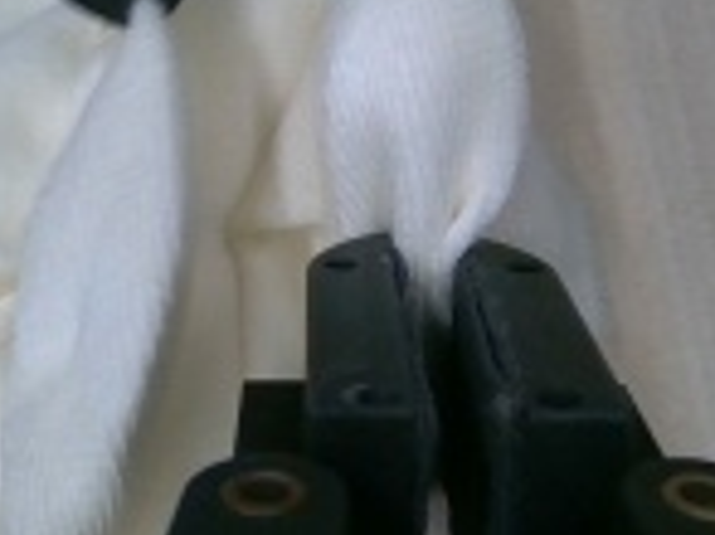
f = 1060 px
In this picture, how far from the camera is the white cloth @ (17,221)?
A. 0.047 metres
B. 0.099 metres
B
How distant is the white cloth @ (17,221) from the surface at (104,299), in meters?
0.020 metres
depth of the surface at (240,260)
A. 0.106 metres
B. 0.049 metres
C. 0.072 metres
A
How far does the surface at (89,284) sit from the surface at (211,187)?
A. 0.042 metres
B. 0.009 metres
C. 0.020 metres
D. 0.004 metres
C
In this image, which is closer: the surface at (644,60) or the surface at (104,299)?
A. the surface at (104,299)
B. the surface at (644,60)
A
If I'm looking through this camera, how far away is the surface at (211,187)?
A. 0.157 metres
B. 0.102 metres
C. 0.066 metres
B
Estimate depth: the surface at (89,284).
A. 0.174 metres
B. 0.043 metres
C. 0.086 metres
C
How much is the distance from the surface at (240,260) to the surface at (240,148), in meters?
0.012 metres
